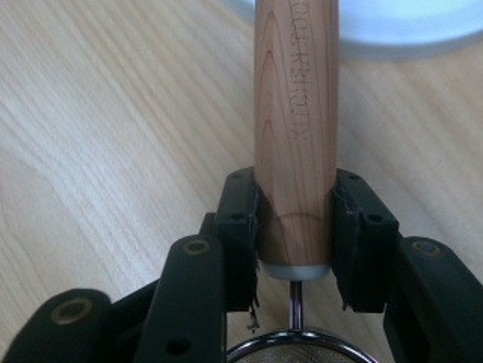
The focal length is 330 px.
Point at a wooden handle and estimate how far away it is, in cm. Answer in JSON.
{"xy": [296, 23], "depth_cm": 8.6}
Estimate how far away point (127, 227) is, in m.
0.129
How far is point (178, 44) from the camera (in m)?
0.140
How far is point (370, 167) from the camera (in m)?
0.139
